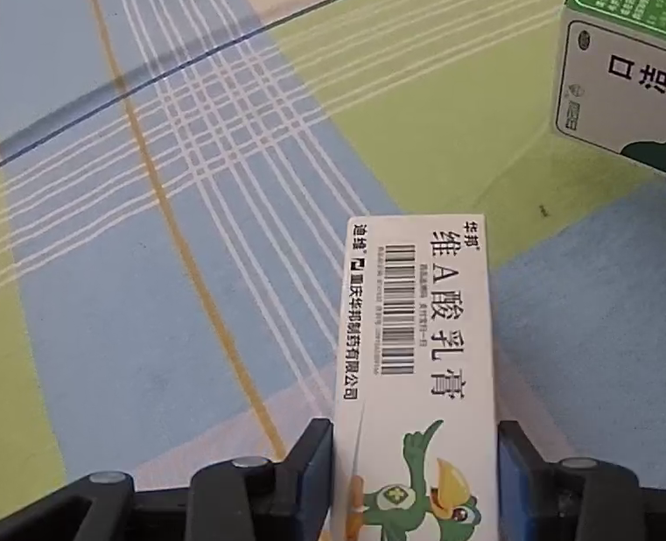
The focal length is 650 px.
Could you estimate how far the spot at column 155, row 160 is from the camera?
That's 265 millimeters.
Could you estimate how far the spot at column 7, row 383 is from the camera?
That's 220 millimeters.
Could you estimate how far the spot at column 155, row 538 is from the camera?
That's 91 millimeters.
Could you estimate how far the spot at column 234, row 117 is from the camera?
That's 271 millimeters.
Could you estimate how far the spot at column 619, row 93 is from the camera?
That's 170 millimeters.
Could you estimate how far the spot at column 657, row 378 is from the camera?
That's 183 millimeters.
